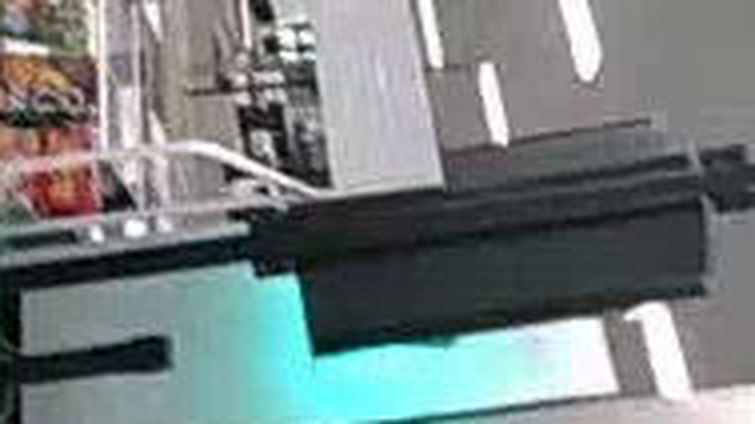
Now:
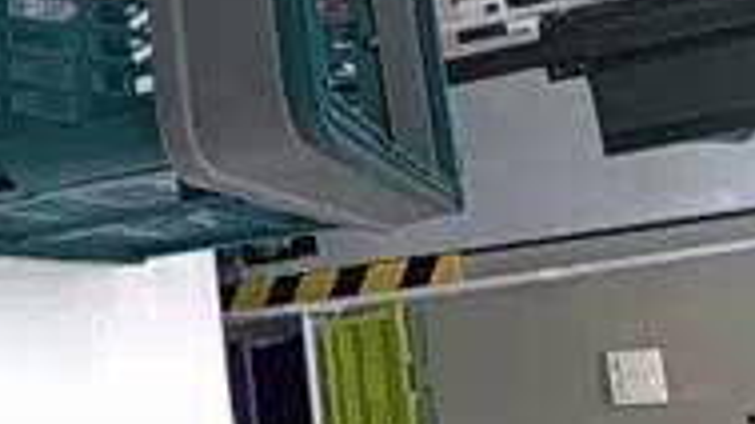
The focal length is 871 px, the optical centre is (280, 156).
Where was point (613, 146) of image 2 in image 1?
[321, 345]
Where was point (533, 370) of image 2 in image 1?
out of view
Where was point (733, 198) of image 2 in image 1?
[445, 401]
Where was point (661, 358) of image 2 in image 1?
out of view
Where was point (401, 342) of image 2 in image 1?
out of view
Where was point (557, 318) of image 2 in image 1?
out of view
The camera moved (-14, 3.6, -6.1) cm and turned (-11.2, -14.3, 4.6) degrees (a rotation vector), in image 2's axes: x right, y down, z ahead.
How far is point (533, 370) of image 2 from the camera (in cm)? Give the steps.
Match in image 1: out of view, so can't triangulate
Depth by eye ≈ 213.7 cm
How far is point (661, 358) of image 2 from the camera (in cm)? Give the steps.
Match in image 1: out of view, so can't triangulate
Depth by eye ≈ 204.2 cm
